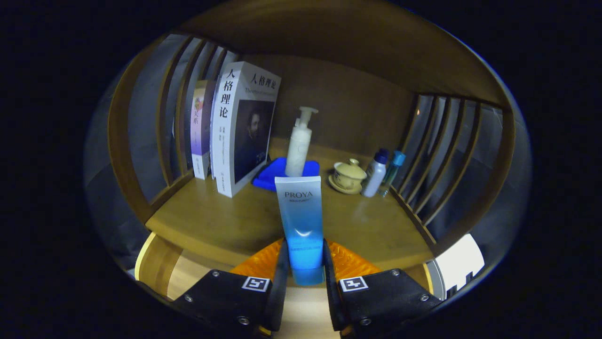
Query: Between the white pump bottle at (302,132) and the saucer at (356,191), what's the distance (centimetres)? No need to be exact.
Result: Roughly 20 cm in a straight line.
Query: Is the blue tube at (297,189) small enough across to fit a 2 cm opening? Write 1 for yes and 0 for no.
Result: 0
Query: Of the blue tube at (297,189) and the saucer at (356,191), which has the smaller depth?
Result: The blue tube is closest.
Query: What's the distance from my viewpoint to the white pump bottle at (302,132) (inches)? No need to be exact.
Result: 12 in or so.
